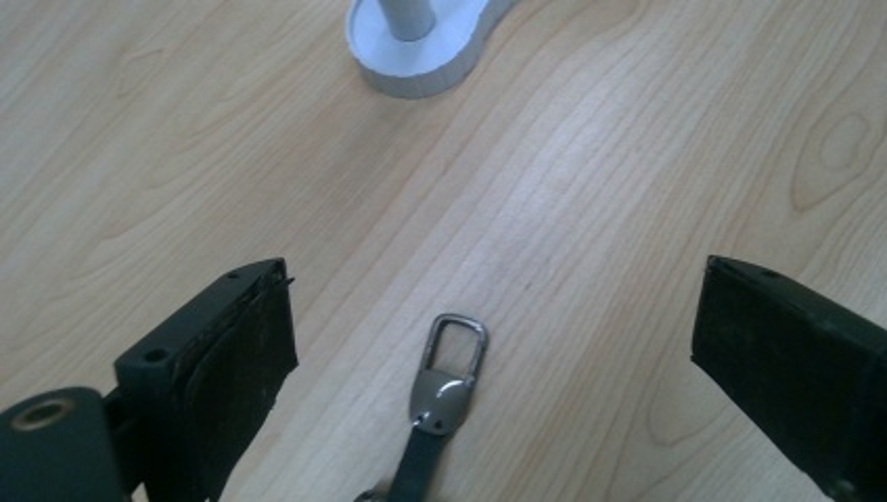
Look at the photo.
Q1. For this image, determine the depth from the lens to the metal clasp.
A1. 16.1 cm.

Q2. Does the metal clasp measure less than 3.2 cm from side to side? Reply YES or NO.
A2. YES.

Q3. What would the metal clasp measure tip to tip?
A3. 4.2 cm.

